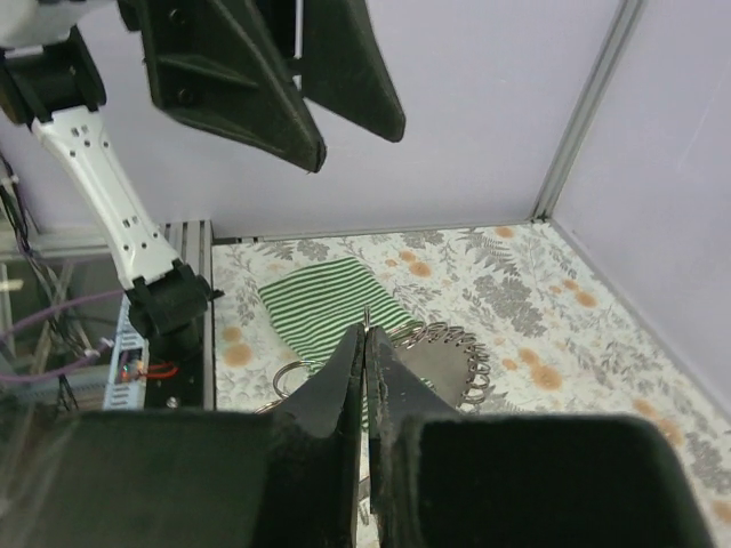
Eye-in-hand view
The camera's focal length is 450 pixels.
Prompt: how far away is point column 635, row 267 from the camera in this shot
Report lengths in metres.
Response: 0.813 m

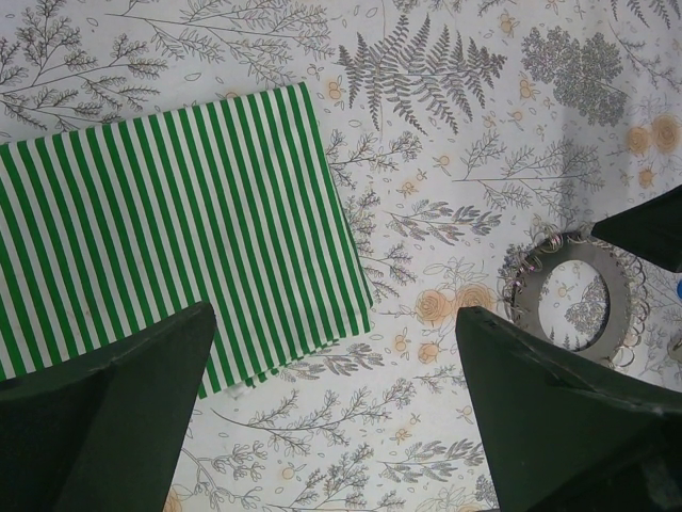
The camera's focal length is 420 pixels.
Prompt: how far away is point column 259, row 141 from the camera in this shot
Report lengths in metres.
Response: 0.295 m

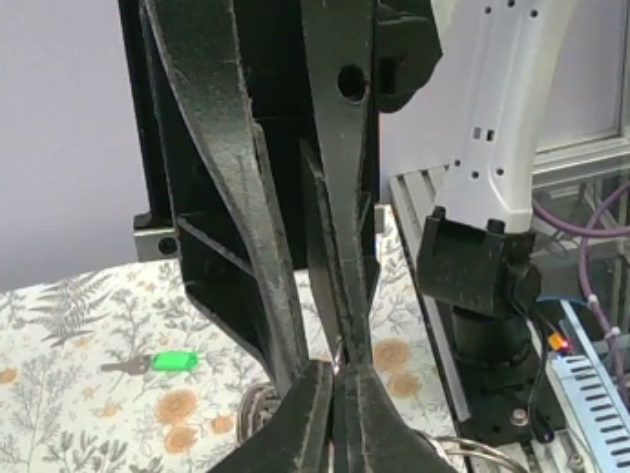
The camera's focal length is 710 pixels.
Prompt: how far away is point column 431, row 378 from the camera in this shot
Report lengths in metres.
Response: 0.612 m

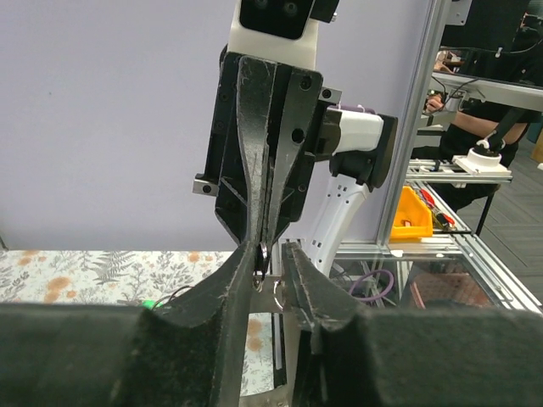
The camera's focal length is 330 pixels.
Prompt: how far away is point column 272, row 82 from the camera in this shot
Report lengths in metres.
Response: 0.190 m

